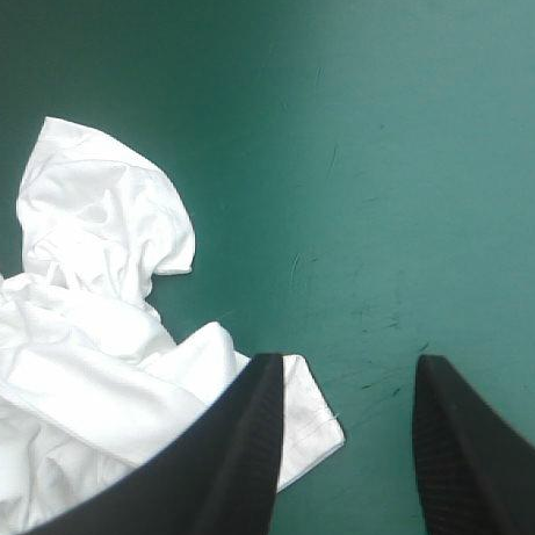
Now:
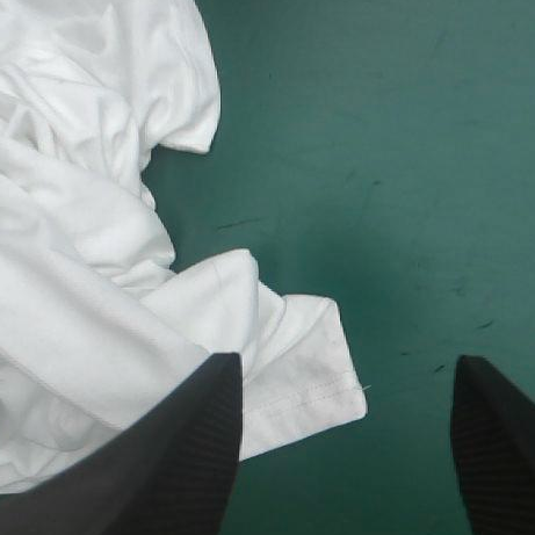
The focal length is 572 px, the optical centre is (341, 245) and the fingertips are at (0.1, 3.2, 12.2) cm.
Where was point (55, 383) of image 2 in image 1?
[94, 439]
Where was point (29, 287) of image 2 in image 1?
[67, 373]
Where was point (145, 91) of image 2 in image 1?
[137, 237]
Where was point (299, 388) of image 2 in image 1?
[289, 434]
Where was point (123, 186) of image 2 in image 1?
[130, 303]
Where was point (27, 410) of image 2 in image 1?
[82, 476]
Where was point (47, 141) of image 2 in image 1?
[73, 282]
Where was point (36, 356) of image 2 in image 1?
[77, 422]
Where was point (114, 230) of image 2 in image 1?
[124, 331]
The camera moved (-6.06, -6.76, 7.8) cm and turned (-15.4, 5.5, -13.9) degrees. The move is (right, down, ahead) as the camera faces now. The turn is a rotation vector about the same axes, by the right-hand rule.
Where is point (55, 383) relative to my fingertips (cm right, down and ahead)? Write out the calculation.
Match in image 1: (94, 439)
Lens distortion: small
Without the rotation = (94, 439) rotated by (15.4, -5.5, 13.9) degrees = (16, 214)
Parallax in y = 214 − 383 = -169 px
Pixels from centre = 214 − 245 = -31 px
Depth = (focal length × move down − pixels from centre × move ahead) / parallax = (572 × (-6.76) − (-31) × 7.8) / (-169) = (-3866.72 − (-241.8)) / (-169) = -3624.92 / (-169) = 21.4 cm
Right of the camera = (x − centre x) × depth / focal length = (55 − 341) × 21.4 / 572 = -10.7 cm
Down from the camera = (y − centre y) × depth / focal length = (383 − 245) × 21.4 / 572 = 5.2 cm
Offset = (right, down, depth) − fingertips = (-10.7, 5.2, 21.4) − (0.1, 3.2, 12.2) = (-10.8, 2.0, 9.2) cm
Between the fingers? no
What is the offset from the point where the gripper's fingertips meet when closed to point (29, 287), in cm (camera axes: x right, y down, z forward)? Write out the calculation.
Match in image 1: (67, 373)
Lens distortion: small
Without the rotation = (67, 373) rotated by (15.4, -5.5, 13.9) degrees = (-6, 142)
Parallax in y = 142 − 287 = -145 px
Pixels from centre = 142 − 245 = -103 px
Depth = (focal length × move down − pixels from centre × move ahead) / parallax = (572 × (-6.76) − (-103) × 7.8) / (-145) = (-3866.72 − (-803.4)) / (-145) = -3063.32 / (-145) = 21.1 cm
Right of the camera ≈ -11.3 cm
Down from the camera ≈ 1.5 cm
Offset = (right, down, depth) − fingertips = (-11.3, 1.5, 21.1) − (0.1, 3.2, 12.2) = (-11.4, -1.7, 8.9) cm
Between the fingers? no
